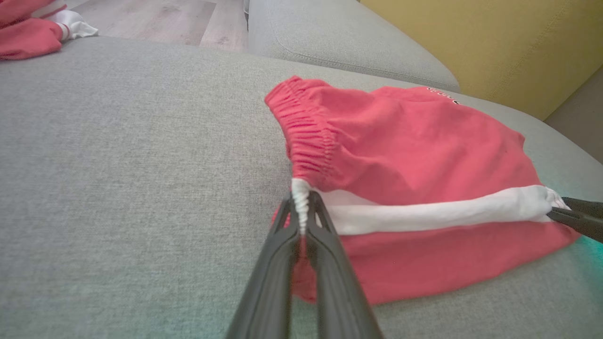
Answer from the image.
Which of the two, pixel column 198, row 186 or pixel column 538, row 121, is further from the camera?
pixel column 538, row 121
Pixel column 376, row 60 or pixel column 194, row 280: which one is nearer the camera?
pixel column 194, row 280
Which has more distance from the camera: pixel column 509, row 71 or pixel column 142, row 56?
pixel column 509, row 71
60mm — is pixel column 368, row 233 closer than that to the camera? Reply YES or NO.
NO
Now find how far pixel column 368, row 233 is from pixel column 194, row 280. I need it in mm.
91
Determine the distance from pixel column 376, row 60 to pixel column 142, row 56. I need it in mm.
486
